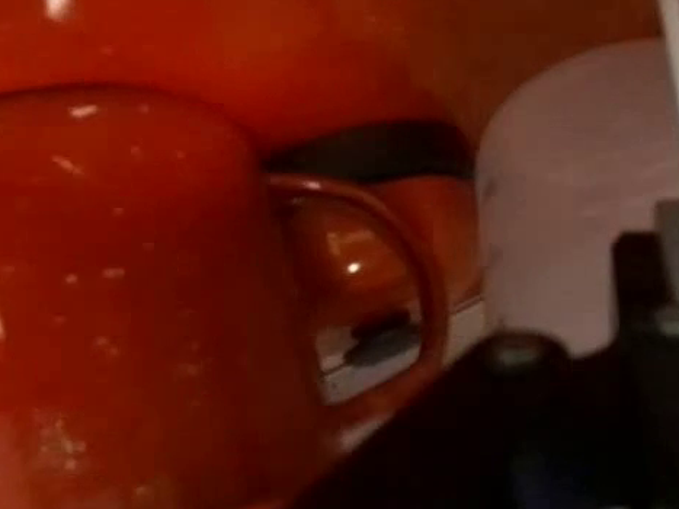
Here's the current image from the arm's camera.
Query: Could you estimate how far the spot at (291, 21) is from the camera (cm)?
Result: ~19.7 cm.
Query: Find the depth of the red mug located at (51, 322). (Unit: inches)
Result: ~7.2 in.
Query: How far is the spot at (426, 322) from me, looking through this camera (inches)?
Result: ~9.2 in.
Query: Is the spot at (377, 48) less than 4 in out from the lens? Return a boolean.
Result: False
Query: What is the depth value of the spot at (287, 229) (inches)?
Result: ~9.1 in.
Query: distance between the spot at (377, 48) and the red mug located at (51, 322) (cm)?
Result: ~7.6 cm.
